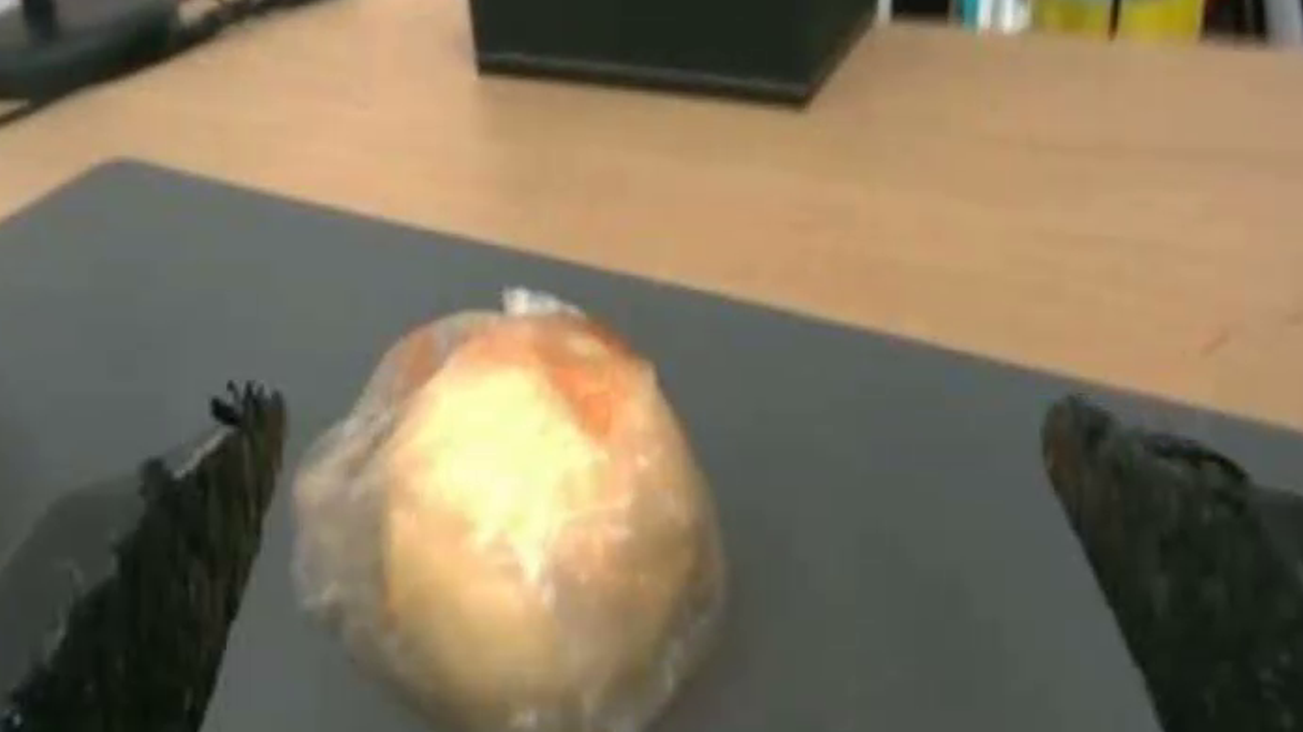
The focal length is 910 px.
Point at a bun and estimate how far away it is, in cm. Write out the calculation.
Position in the image: (530, 536)
Opposite edges: (360, 397), (695, 662)
Apparent span = √((695 - 360)² + (662 - 397)²) = 427 px
Real span ≈ 9.0 cm
Depth = focal length × real span / apparent span = 910 × 9.0 / 427 = 19.2 cm
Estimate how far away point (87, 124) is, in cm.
54.7
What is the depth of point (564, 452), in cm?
17.9
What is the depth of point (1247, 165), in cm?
34.2
